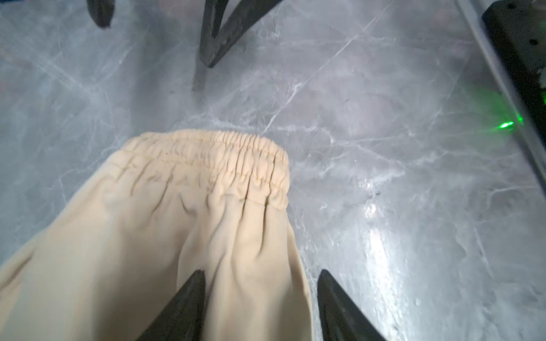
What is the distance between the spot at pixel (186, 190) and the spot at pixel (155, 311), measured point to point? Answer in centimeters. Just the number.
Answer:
7.5
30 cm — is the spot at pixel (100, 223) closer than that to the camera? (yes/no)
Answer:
Yes
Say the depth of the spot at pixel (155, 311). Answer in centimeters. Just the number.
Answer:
12.1
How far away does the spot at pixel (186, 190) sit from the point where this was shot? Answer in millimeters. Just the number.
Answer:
141
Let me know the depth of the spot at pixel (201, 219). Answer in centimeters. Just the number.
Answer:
13.0
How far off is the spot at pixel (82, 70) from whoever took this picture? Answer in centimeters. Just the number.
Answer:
22.7
